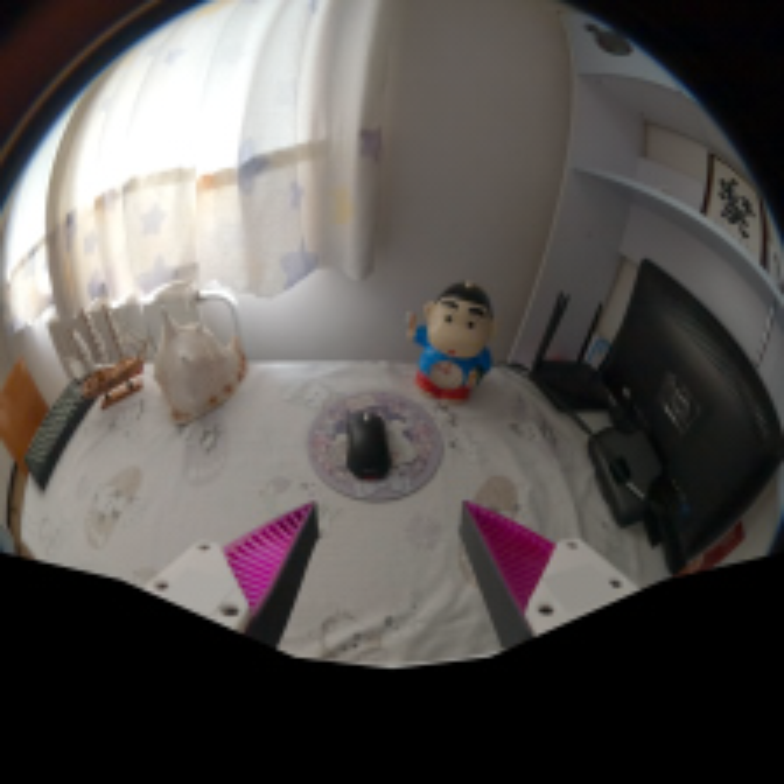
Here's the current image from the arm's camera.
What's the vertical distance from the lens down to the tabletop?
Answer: 0.416 metres.
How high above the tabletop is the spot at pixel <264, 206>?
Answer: 0.311 metres.
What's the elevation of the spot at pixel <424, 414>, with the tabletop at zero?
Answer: 0.000 metres.
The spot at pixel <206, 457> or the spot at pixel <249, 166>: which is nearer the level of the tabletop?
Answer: The spot at pixel <206, 457>.
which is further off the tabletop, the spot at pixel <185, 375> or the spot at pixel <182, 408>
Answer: The spot at pixel <185, 375>.
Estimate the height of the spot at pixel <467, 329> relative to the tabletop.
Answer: 0.172 metres.
